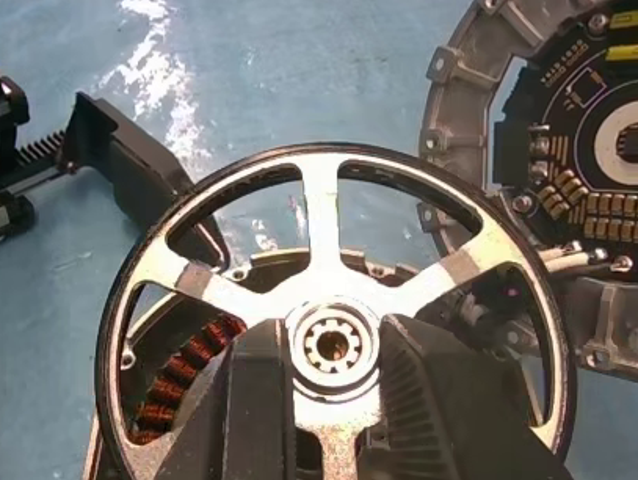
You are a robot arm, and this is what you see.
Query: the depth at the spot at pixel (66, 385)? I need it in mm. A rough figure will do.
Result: Depth: 174 mm.
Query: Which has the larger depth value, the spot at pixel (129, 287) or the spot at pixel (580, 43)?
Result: the spot at pixel (580, 43)
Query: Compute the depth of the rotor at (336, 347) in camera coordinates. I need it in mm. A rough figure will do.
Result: 106 mm or so.
